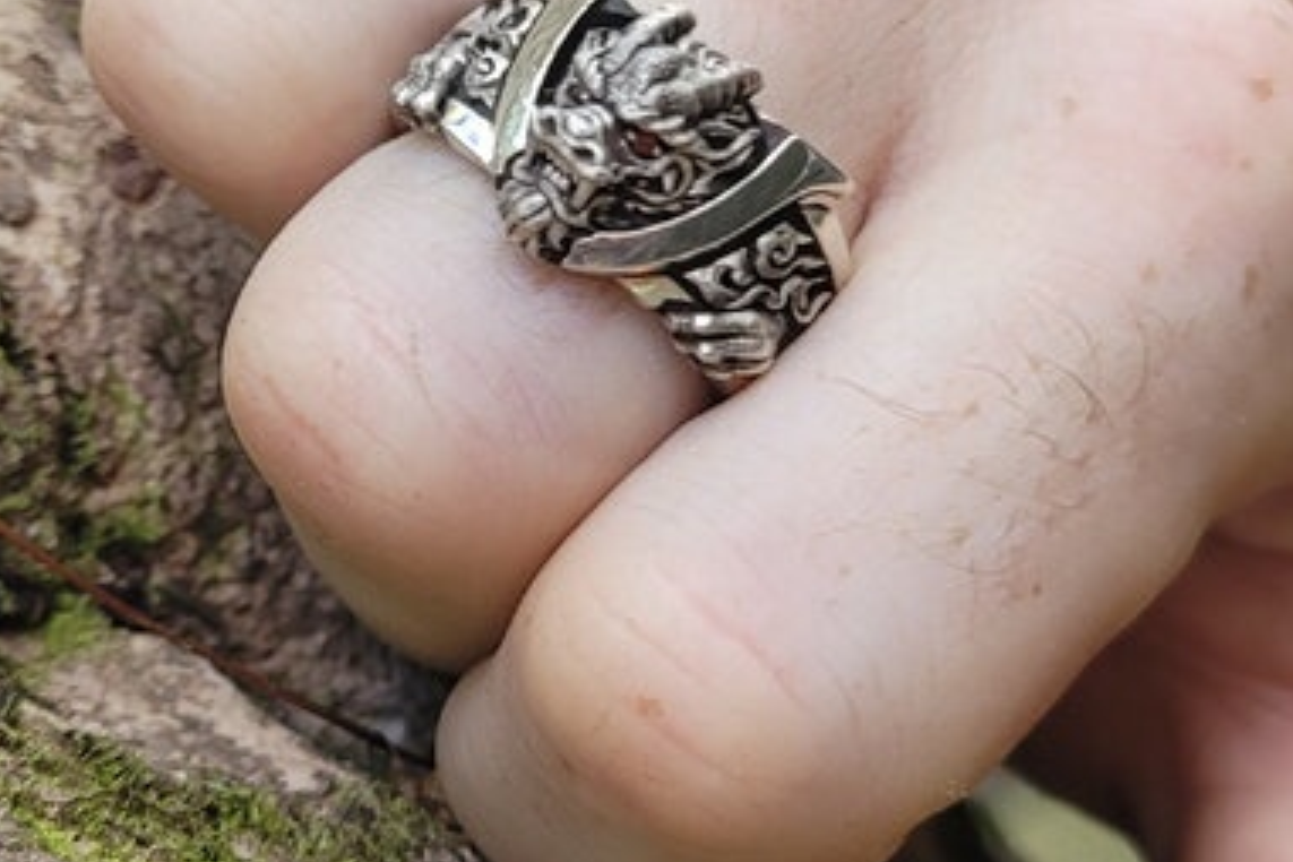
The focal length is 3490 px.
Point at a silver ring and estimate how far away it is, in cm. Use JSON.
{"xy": [639, 164], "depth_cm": 16.0}
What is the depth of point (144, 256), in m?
0.187
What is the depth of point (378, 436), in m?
0.164
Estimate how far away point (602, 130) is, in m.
0.160
